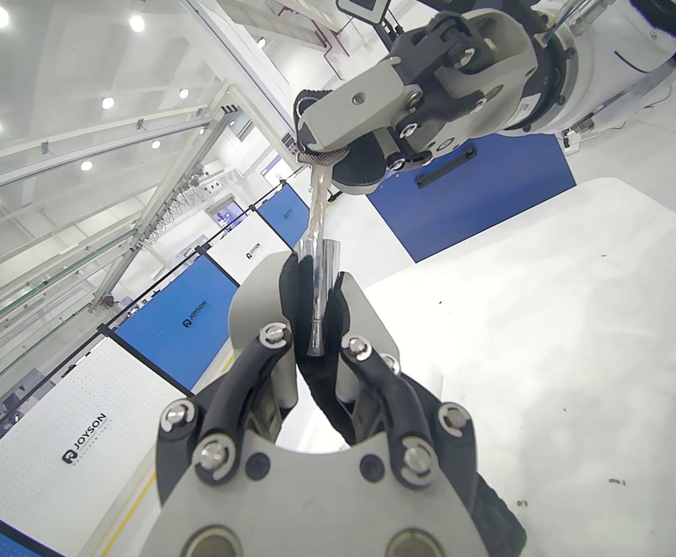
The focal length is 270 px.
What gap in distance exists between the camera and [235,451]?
0.06m

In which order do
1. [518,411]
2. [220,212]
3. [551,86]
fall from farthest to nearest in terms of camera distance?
[220,212], [518,411], [551,86]

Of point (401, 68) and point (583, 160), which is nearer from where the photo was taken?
point (401, 68)

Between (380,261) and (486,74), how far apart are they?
2.33 m

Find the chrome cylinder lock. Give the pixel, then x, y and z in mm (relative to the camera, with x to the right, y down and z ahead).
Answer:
(316,290), at (-9, 5, 111)

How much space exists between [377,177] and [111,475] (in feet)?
10.48

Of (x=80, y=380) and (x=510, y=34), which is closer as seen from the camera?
(x=510, y=34)

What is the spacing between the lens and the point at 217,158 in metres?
6.58

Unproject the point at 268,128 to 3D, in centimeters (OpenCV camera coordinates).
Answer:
(-140.0, -304.3, 529.2)

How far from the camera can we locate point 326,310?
0.364 feet

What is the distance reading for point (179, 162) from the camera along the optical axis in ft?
18.08

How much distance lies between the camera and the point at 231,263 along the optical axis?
12.467 feet

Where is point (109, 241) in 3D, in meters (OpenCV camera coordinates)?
(-4.946, -0.810, 5.329)

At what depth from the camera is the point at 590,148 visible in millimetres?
1718

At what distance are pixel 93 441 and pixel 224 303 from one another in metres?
1.86

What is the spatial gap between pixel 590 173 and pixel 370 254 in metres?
1.64

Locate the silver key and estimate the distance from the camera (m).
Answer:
(318, 200), 0.123 m

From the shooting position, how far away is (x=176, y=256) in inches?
222.37

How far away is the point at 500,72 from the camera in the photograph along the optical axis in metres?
0.12
